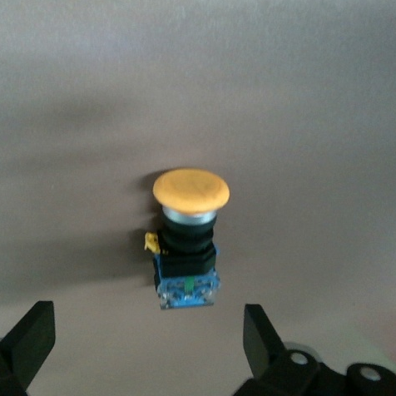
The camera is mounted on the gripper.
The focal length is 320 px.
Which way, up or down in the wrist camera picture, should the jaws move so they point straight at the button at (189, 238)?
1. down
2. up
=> 2
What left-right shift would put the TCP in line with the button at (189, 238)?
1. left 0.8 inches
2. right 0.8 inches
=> 2
